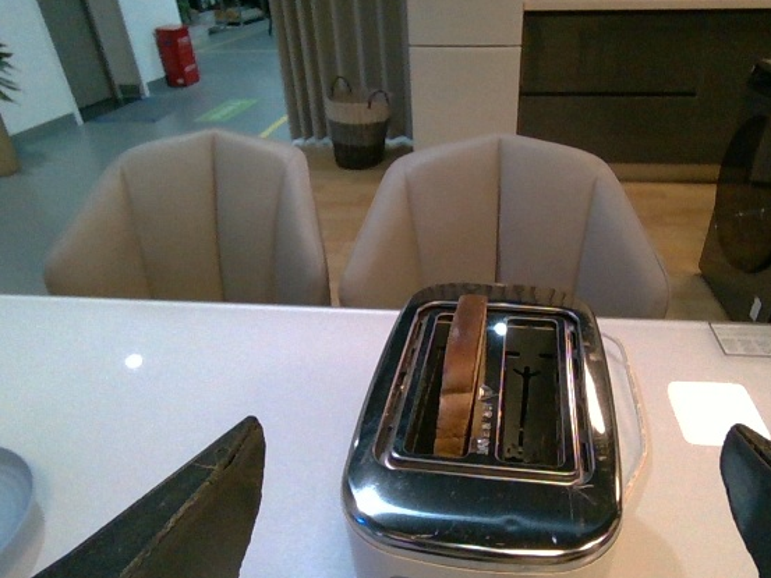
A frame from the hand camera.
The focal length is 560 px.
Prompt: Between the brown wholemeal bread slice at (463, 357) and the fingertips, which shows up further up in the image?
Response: the brown wholemeal bread slice at (463, 357)

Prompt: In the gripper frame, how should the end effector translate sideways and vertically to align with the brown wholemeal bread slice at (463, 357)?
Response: 2mm to the right / 116mm down

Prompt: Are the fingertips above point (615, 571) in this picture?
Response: yes

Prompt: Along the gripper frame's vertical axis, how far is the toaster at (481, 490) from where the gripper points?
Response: 154mm down

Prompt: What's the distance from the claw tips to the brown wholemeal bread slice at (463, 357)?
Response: 227mm

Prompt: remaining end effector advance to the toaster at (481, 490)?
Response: 128mm

